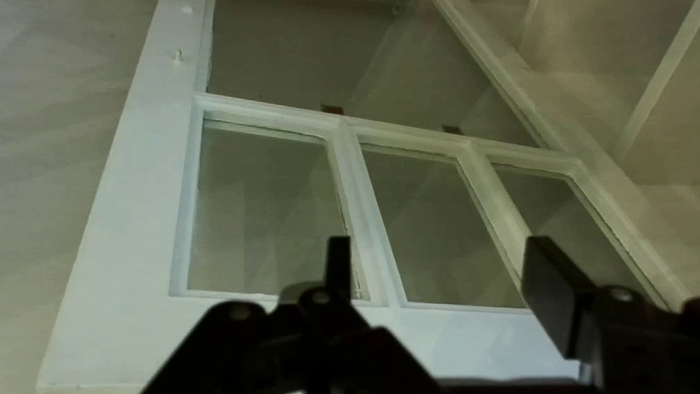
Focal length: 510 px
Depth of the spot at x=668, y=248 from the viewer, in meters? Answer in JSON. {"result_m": 0.438}
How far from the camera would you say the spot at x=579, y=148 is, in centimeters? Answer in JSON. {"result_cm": 54.7}
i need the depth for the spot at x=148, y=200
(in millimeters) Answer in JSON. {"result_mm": 312}
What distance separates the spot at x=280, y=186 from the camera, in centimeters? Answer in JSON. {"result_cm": 39.0}
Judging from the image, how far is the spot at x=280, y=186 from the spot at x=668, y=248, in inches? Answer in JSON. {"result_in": 13.1}
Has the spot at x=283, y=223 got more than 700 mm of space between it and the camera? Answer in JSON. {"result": false}
